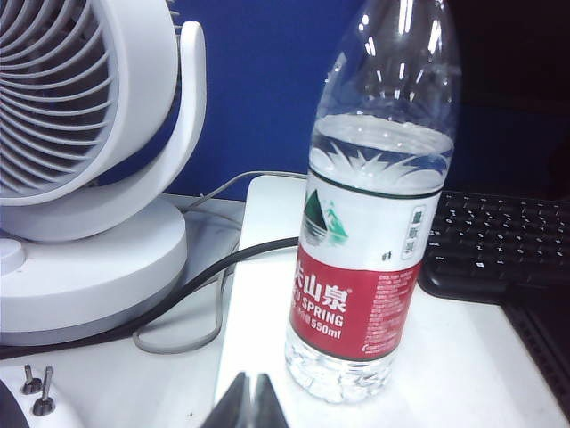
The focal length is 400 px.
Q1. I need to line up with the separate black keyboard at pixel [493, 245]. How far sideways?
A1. Roughly 18.2 cm right for the separate black keyboard at pixel [493, 245].

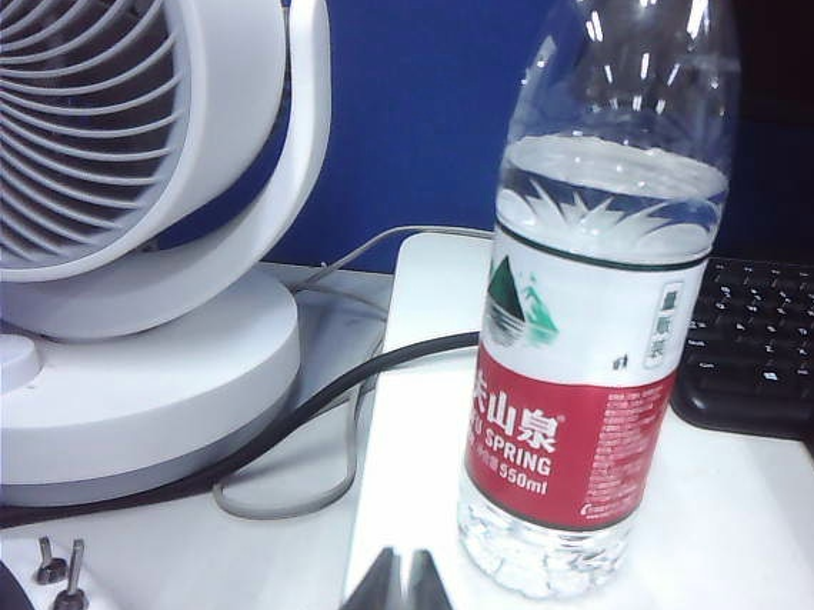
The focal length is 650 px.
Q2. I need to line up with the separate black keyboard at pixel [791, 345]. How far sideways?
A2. Roughly 18.2 cm right for the separate black keyboard at pixel [791, 345].

